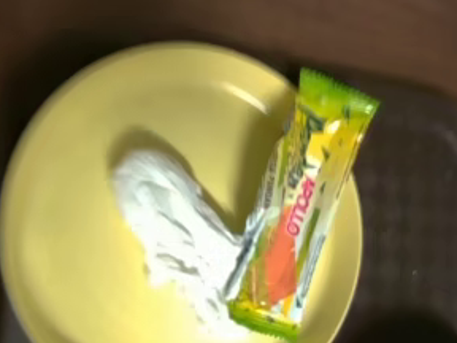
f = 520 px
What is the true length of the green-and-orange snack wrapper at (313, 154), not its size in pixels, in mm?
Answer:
~132 mm
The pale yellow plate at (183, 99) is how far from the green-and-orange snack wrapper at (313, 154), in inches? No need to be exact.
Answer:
~3 in
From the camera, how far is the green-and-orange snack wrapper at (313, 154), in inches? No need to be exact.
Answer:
~10 in
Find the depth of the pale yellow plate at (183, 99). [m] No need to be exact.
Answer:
~0.27 m
